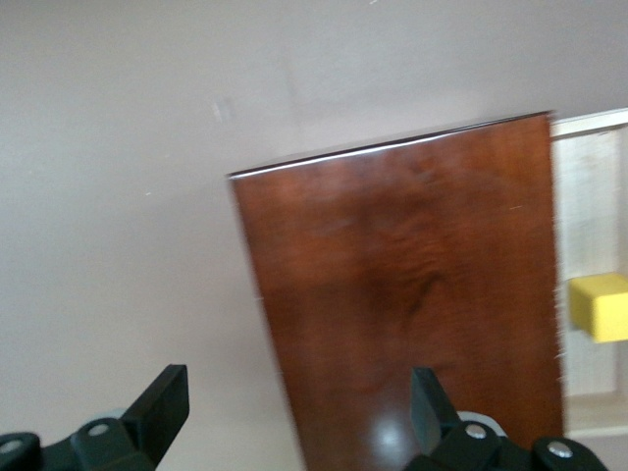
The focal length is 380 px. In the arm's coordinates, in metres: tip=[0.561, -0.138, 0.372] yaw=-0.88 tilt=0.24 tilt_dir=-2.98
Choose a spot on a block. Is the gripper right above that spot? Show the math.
Block: pixel (601, 307)
Going straight down, the gripper lands at: (329, 253)
Gap right in the picture ≈ 0.256 m
Gap up in the picture ≈ -0.067 m
Picture right, in the arm's axes = (cos(yaw), sin(yaw)) = (cos(-0.88), sin(-0.88)) = (0.637, -0.771)
Picture up, in the arm's axes = (-sin(yaw), cos(yaw)) = (0.771, 0.637)
Move = gap right × picture right + gap up × picture up = 0.256 × (0.637, -0.771) + (-0.067) × (0.771, 0.637) = (0.111, -0.240) m
Target = tip + move = (0.561, -0.138) + (0.111, -0.240) = (0.672, -0.378) m
Distance to move = √(0.111² + (-0.240)²) = 0.264 m
Lined up (within 0.02 m)? 0.264 ≥ 0.02, so no
